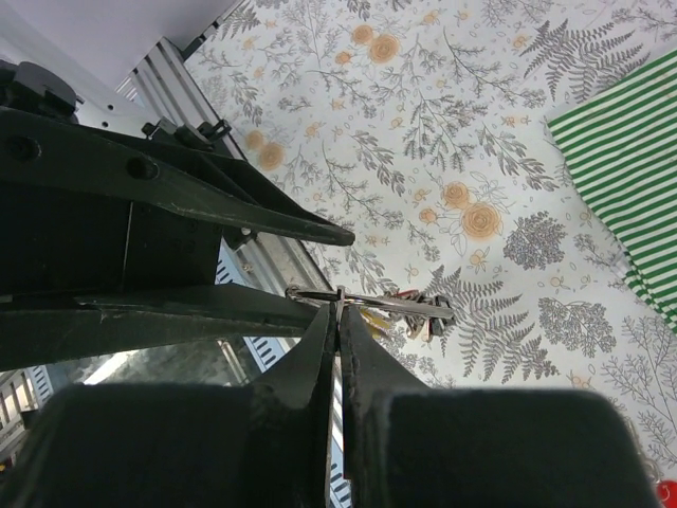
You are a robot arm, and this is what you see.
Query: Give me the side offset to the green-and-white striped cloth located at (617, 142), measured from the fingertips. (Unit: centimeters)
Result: right: 26.6 cm
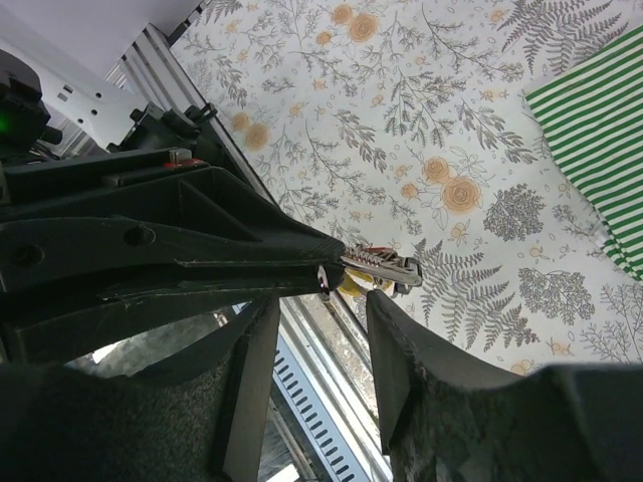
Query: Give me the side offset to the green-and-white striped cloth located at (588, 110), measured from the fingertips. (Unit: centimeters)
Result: right: 25.8 cm
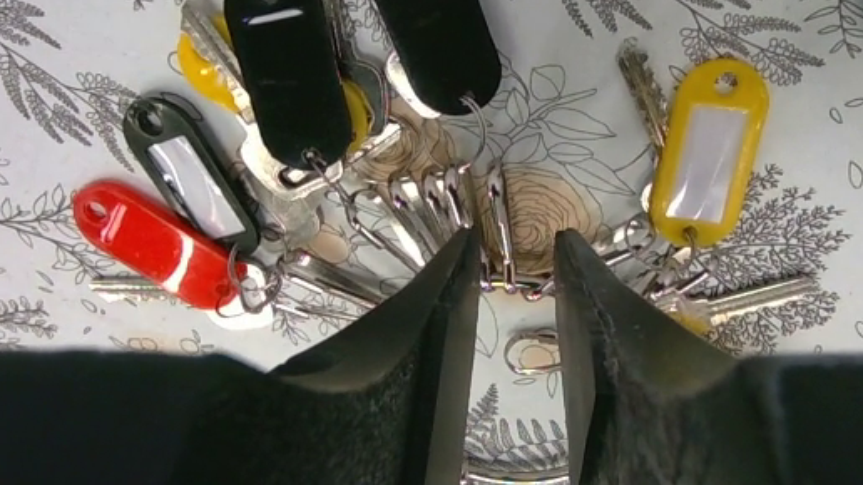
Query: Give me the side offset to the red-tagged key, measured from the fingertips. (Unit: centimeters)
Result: left: 10.7 cm
